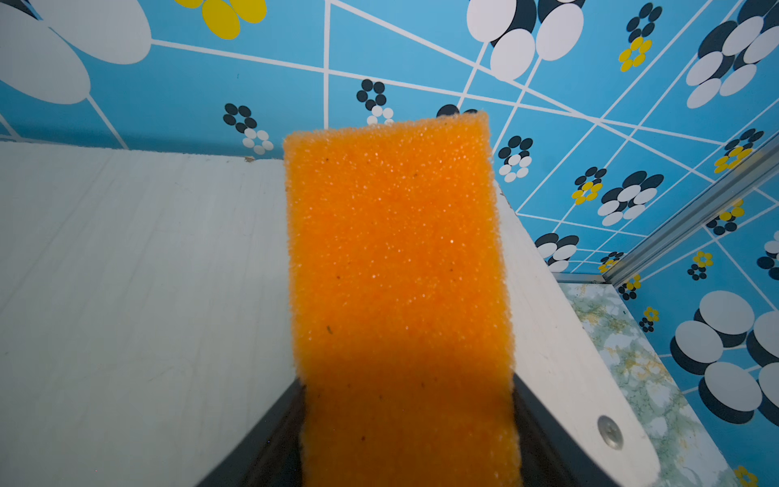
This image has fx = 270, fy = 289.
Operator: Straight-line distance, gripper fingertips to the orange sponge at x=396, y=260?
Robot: Approximately 46 mm.
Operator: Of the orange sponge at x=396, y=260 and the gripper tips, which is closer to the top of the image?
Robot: The orange sponge at x=396, y=260.
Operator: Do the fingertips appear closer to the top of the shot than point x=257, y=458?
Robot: Yes.
